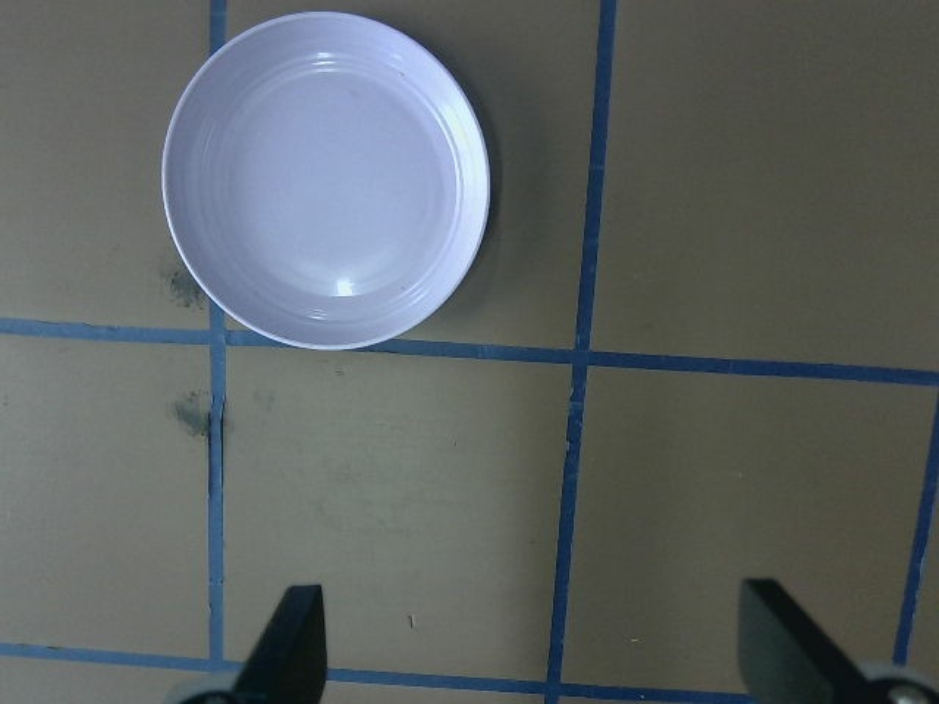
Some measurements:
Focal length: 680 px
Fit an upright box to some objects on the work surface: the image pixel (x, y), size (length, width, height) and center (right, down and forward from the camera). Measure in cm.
1. white plate: [326, 184]; [19.4, 19.2, 2.4]; [-8.8, -10.2, 42.2] cm

